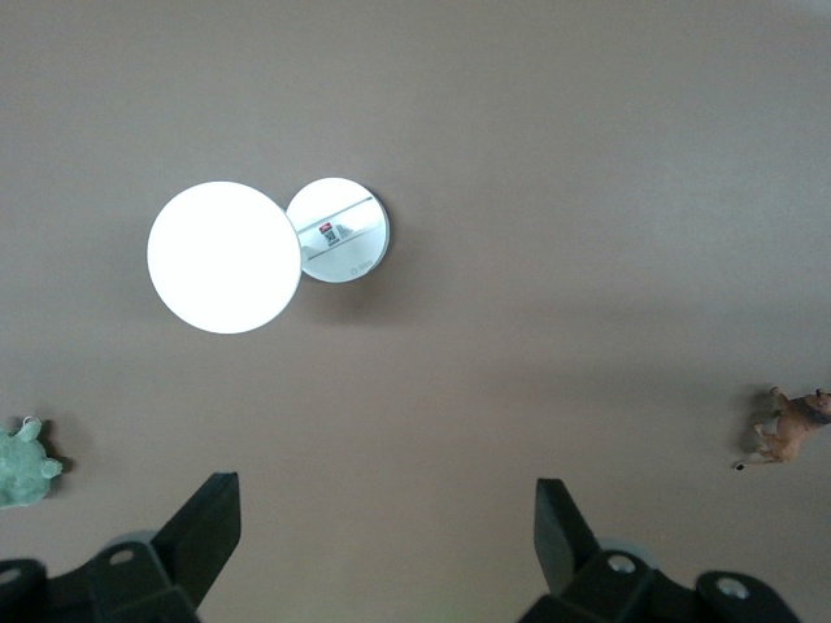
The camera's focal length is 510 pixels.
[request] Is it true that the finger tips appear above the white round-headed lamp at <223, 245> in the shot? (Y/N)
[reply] N
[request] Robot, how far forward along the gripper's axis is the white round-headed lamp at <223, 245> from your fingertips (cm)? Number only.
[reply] 23.1
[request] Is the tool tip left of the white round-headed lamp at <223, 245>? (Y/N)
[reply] N
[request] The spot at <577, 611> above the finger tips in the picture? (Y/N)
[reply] N
